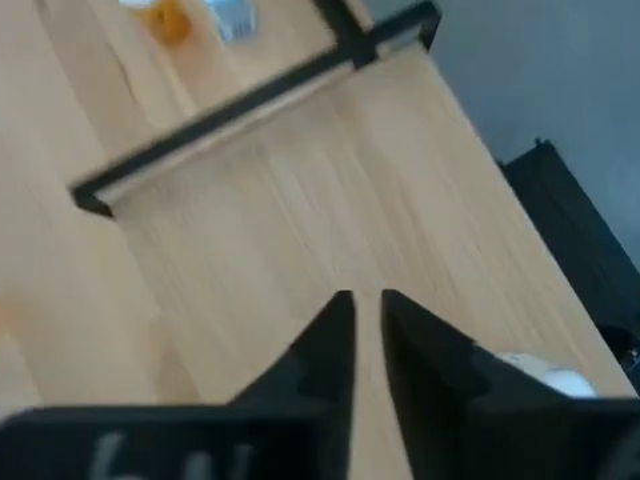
Q: Seen from the camera, which is farther off, the point at (403, 267) or the point at (556, 46)? Answer in a sentence.
A: Seen from the camera, of the point at (403, 267) and the point at (556, 46) the further one is the point at (556, 46).
Q: how far away is the point at (432, 434) from the camera in this shot
In meters, please. Answer in a sentence.
A: The distance from the camera to the point at (432, 434) is 0.074 meters.
Q: How far from the camera would you say the point at (586, 158) is? In meters, please. Answer in a sentence.
A: In camera coordinates, the point at (586, 158) has a depth of 1.148 meters.
Q: Need depth of the point at (508, 316) from the camera. In meters, please. Answer in a sentence.
A: The point at (508, 316) lies at roughly 0.214 meters from the camera.
